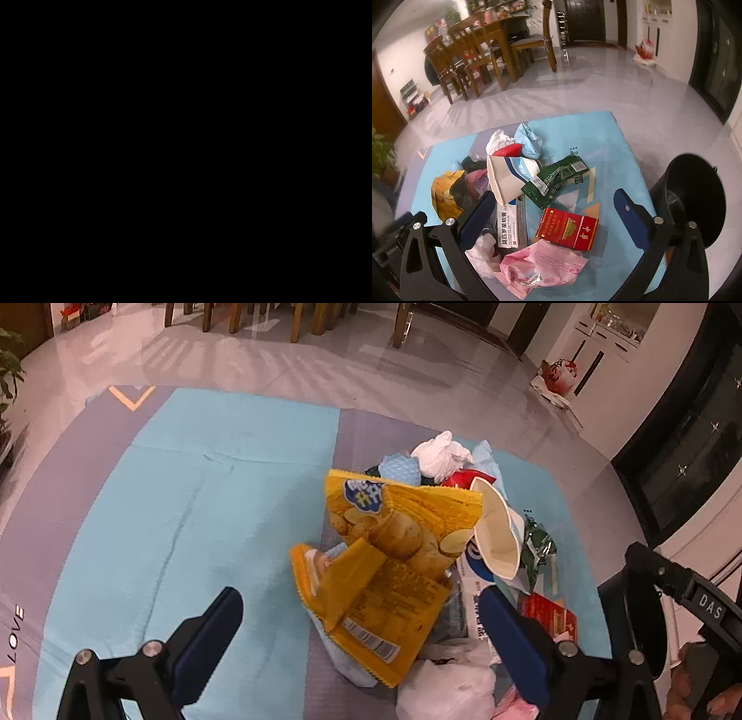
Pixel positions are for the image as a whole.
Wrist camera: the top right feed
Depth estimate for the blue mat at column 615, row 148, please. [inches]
Around 12.0 in
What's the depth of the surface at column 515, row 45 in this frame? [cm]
Around 121.6 cm
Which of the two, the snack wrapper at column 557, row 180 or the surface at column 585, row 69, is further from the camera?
The surface at column 585, row 69
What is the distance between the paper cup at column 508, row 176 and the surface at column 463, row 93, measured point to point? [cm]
Around 167.4 cm
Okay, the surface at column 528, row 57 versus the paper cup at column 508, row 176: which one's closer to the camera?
The paper cup at column 508, row 176
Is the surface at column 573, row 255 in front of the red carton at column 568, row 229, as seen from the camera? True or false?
True
